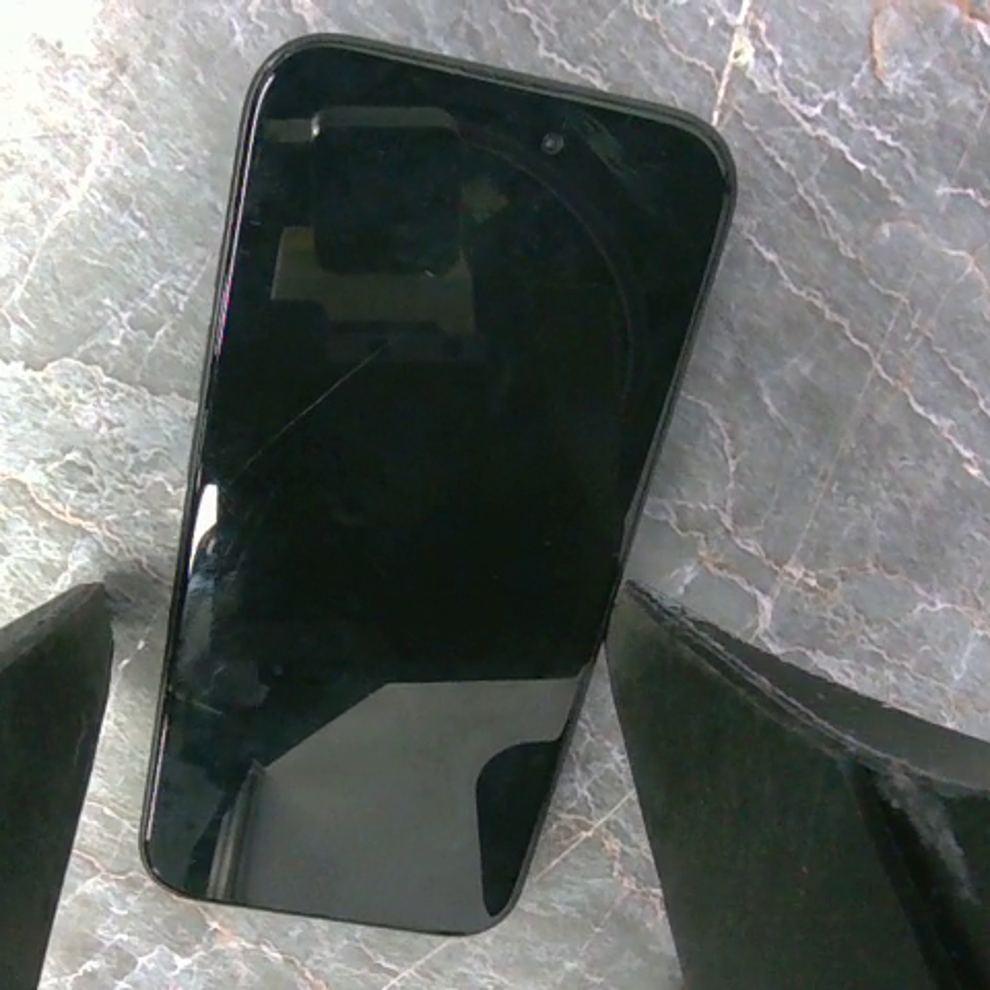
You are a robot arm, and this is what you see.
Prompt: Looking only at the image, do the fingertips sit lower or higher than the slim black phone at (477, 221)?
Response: Lower

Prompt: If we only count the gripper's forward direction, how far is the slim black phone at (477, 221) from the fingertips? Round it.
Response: Approx. 3 cm

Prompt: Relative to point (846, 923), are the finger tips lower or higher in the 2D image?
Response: Higher

